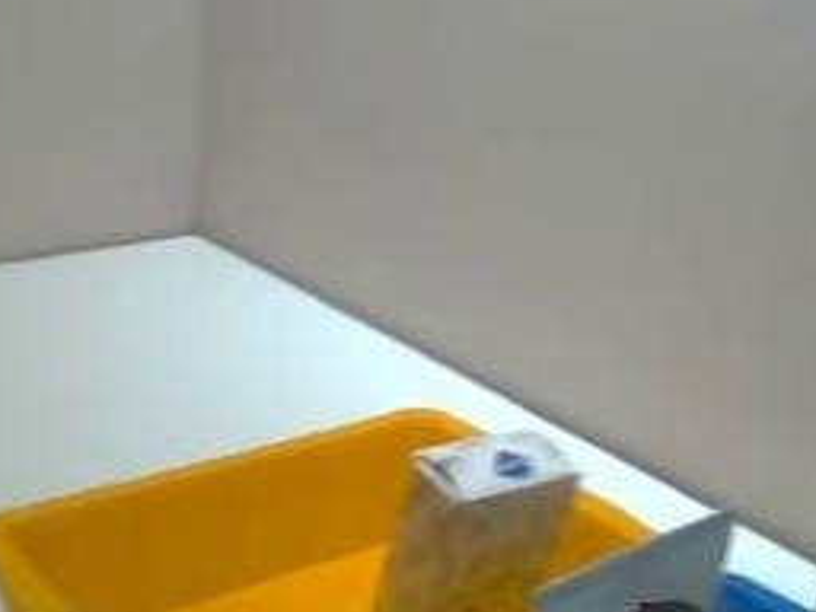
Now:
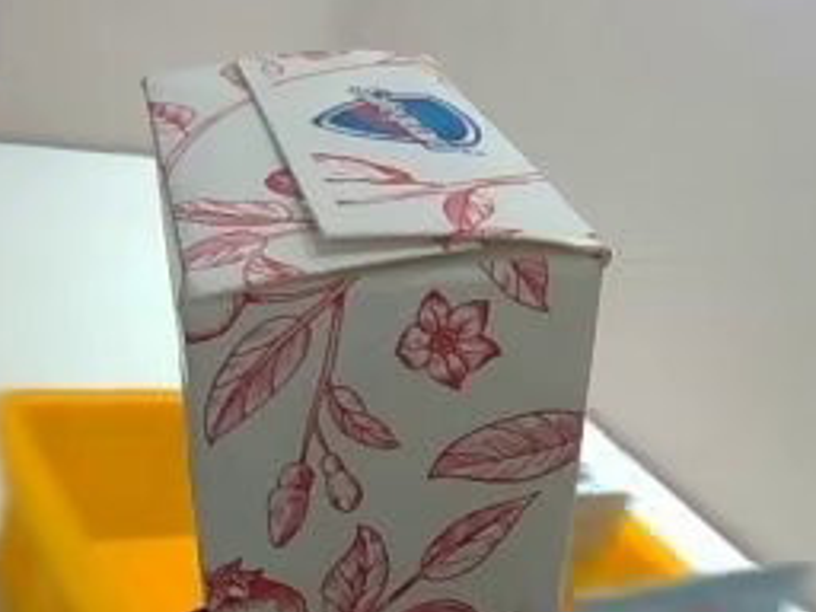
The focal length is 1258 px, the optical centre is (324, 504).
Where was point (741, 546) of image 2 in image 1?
[692, 491]
